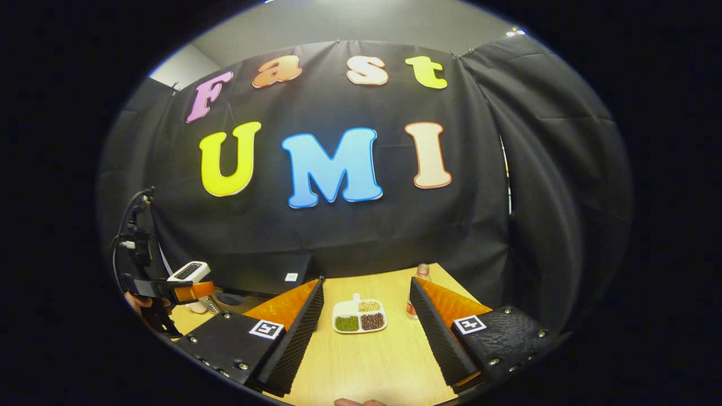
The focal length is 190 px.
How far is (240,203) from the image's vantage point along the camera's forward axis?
561mm

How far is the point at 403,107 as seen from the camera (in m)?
0.534

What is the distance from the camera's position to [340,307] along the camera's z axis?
0.498m

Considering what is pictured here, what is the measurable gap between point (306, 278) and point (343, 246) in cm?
22.3

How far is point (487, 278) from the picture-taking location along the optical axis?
2.110 feet

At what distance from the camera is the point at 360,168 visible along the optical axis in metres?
0.569

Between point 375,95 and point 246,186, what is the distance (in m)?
0.591

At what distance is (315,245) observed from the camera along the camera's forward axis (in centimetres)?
62.3

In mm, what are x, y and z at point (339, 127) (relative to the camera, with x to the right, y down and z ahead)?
(-73, -296, 537)

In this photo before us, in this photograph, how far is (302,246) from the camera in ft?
2.040

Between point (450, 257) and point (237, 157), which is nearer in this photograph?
point (237, 157)

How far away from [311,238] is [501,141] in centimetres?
87.5

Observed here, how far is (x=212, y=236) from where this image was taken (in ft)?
1.831

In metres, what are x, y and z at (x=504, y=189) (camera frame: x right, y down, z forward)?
(0.593, -0.082, 0.575)

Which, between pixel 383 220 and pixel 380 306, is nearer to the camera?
pixel 380 306

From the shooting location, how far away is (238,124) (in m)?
0.493

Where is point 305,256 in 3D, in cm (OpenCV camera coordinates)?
(-18.3, 18.0, 54.1)

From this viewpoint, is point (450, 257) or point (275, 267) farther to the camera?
point (450, 257)

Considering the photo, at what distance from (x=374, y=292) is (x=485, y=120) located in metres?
0.884

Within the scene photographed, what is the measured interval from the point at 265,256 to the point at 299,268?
173mm

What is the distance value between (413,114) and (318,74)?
1.315 feet
